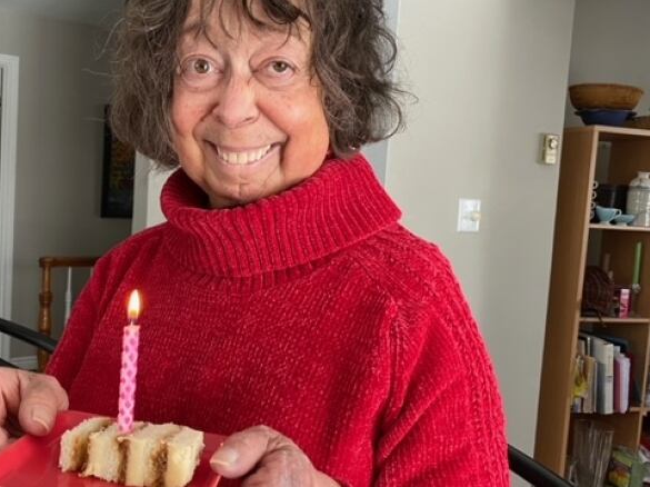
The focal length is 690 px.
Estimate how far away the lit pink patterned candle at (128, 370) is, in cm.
49.0
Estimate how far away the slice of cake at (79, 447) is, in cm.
51.8
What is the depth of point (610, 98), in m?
2.834
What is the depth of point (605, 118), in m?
2.855
